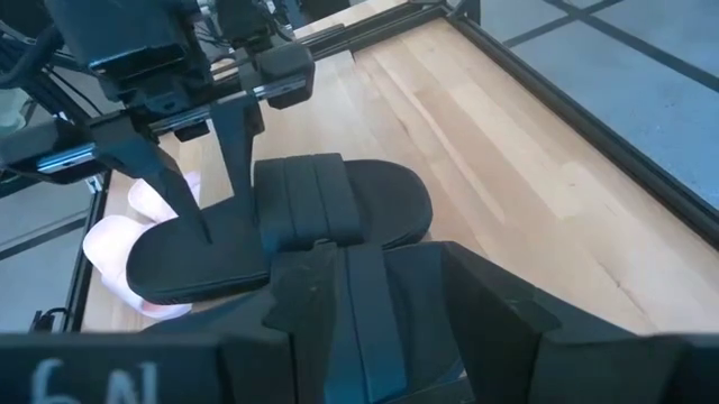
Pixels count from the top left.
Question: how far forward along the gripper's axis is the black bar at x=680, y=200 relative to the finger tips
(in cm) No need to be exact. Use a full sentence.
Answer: To be level with the black bar at x=680, y=200, the gripper must still advance 27 cm.

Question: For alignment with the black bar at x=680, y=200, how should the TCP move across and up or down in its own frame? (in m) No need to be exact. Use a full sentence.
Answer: The in-plane displacement from the gripper axis to the black bar at x=680, y=200 amounts to 0.34 m to the right and 0.08 m down.

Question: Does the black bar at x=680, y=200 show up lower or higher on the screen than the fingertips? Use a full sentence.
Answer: The black bar at x=680, y=200 is higher in the picture.

